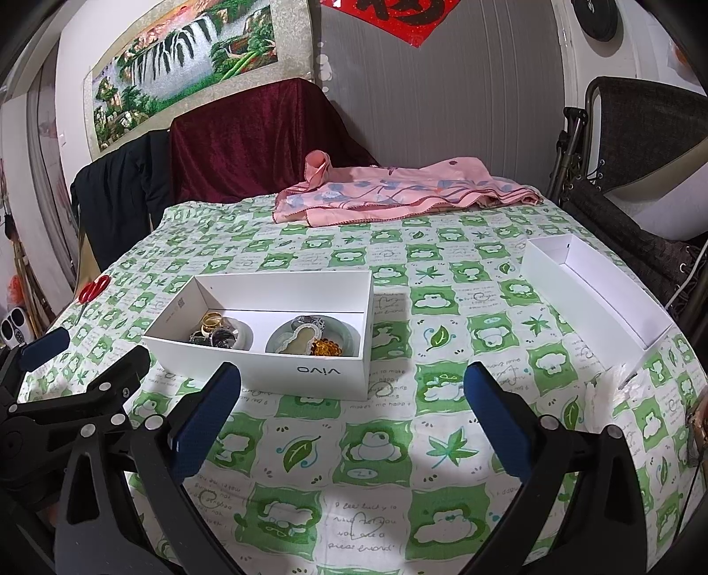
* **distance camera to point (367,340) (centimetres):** 18.0
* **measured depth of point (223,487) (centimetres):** 12.1
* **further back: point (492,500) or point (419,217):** point (419,217)
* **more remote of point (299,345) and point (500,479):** point (299,345)
